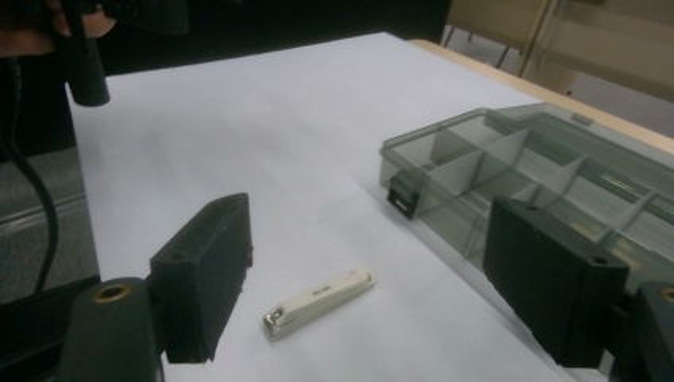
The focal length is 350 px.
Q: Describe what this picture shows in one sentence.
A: An open gripper with dark fingers faces a white-covered table with a pale nail clipper and a clear plastic box with compartments on it.
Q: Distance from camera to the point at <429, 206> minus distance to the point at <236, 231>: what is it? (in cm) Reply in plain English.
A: by 16.2 cm
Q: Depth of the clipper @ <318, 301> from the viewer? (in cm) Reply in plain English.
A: Somewhere near 19.9 cm.
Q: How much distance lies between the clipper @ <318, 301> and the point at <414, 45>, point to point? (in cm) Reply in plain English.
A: I'd say 51.0 cm.
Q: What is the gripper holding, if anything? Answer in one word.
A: Nothing
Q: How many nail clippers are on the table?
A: Just one
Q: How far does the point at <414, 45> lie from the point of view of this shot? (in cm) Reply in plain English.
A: Roughly 58.0 cm from the viewpoint.
